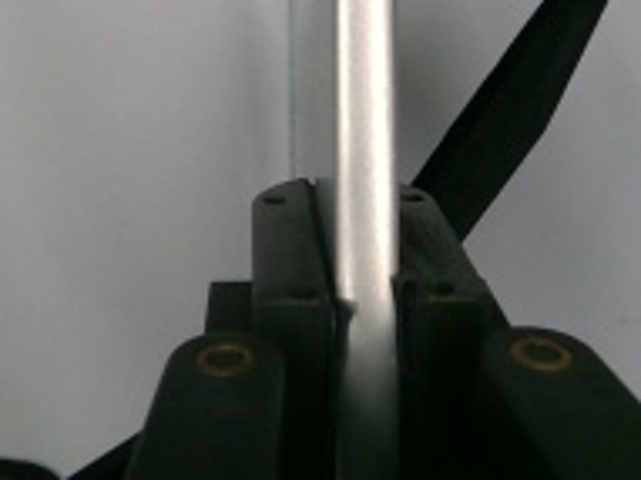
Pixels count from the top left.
1. Depth estimate for point (5, 105), please.
Approx. 262 millimeters
2. please estimate depth for point (11, 317)
Approx. 268 millimeters
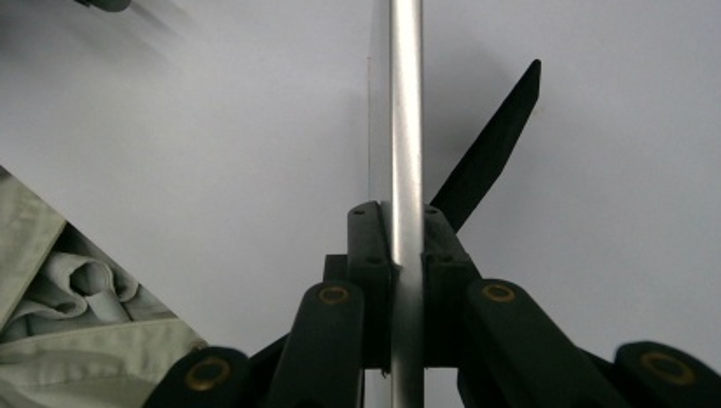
3. Depth estimate for point (477, 81), please.
Approx. 249 millimeters
4. please estimate depth for point (685, 44)
Approx. 239 millimeters
